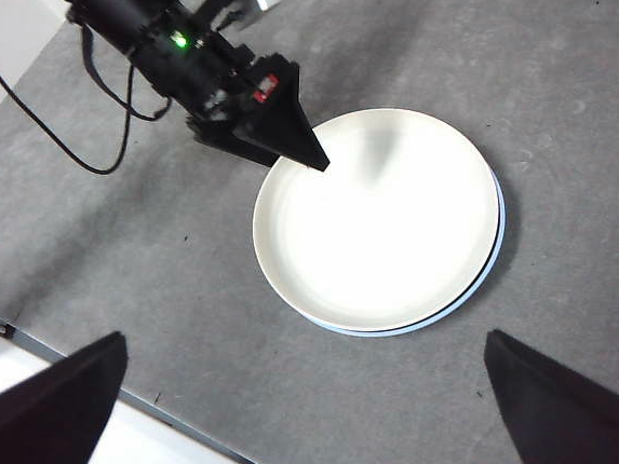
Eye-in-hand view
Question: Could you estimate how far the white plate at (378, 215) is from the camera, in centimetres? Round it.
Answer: 43

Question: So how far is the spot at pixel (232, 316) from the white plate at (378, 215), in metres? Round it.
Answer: 0.16

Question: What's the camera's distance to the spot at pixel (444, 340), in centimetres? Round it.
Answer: 37

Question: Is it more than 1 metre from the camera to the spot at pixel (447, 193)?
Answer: no

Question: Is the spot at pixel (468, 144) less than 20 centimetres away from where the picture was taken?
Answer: no

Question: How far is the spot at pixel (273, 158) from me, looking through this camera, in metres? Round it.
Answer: 0.43

